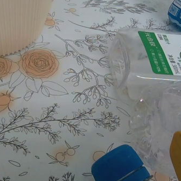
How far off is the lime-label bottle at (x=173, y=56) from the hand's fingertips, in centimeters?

13.8 centimeters

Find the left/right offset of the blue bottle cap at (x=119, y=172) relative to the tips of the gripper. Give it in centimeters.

Right: 3.0 centimeters

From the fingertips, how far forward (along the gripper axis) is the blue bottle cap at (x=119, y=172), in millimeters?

12 millimeters

